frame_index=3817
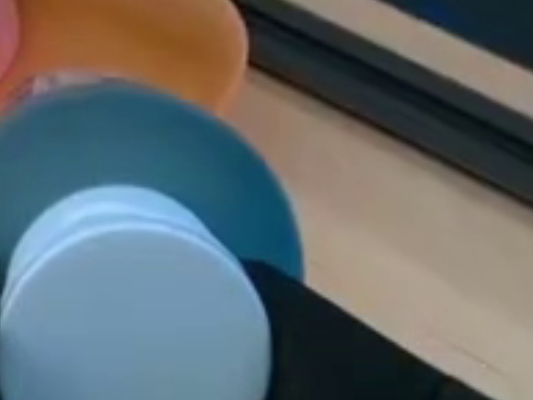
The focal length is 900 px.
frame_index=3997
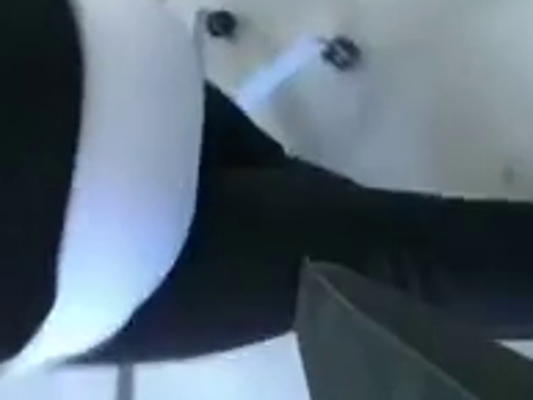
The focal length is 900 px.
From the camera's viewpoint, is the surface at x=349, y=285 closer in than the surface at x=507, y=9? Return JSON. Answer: {"answer": true}
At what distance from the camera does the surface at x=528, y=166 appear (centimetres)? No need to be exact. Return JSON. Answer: {"answer_cm": 149}
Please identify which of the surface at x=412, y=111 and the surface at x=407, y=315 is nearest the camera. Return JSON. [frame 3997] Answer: {"answer": "surface at x=407, y=315"}
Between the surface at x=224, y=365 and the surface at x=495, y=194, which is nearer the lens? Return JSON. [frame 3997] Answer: {"answer": "surface at x=495, y=194"}
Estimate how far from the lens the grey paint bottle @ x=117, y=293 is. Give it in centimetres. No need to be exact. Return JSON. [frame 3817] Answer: {"answer_cm": 9}
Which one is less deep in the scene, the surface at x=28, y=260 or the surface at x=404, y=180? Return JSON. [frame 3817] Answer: {"answer": "surface at x=28, y=260"}
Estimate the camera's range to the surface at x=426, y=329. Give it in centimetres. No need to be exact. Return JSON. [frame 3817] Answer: {"answer_cm": 29}
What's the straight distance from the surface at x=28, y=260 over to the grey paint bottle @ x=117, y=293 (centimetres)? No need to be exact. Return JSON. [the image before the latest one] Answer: {"answer_cm": 1}
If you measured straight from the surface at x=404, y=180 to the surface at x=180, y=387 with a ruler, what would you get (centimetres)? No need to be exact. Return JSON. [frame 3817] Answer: {"answer_cm": 21}
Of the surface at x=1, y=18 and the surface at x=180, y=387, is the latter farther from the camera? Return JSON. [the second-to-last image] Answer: {"answer": false}
